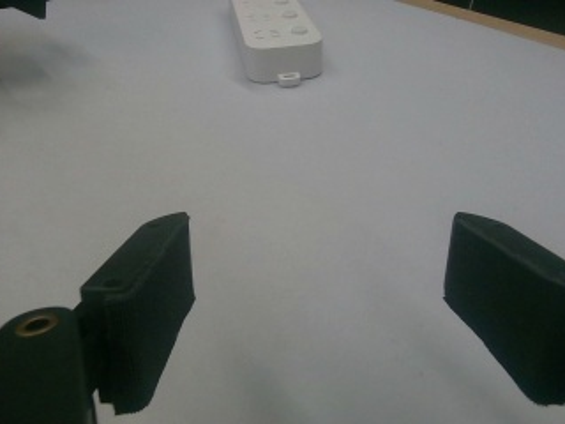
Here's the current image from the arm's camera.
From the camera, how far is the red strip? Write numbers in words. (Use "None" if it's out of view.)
None

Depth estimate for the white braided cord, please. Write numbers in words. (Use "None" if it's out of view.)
None

